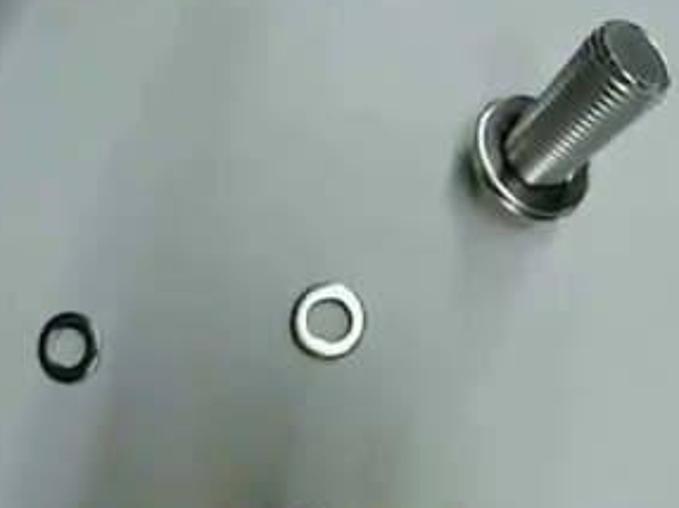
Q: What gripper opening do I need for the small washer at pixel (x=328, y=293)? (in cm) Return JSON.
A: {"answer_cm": 1.8}
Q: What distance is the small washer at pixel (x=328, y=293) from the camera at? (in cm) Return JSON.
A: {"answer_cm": 12.9}
